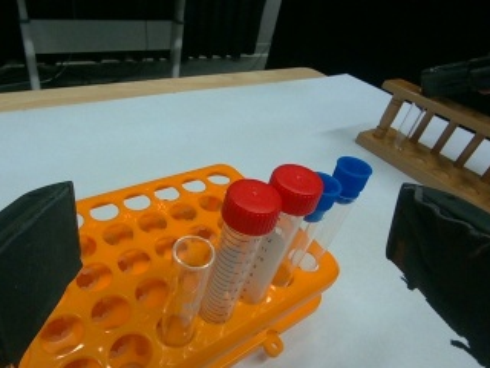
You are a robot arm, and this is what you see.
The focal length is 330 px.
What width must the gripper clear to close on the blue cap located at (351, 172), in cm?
1.4 centimeters.
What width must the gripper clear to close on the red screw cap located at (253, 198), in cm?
1.9 centimeters.
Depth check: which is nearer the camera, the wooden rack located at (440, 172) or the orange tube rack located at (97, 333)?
The orange tube rack.
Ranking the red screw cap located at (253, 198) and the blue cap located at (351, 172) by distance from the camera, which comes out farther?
The blue cap.
